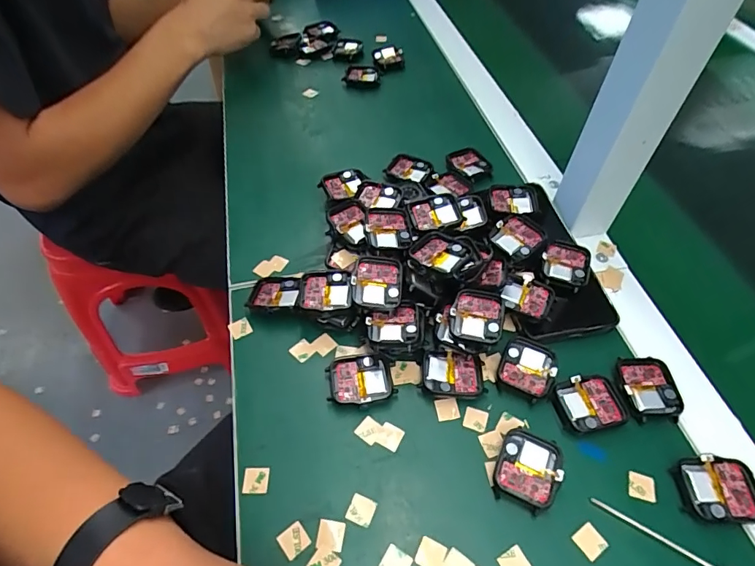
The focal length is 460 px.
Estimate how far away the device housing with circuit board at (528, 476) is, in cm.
29.2
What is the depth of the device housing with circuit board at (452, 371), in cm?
33.1
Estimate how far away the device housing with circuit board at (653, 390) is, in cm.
32.3
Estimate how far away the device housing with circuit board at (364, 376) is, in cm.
32.9
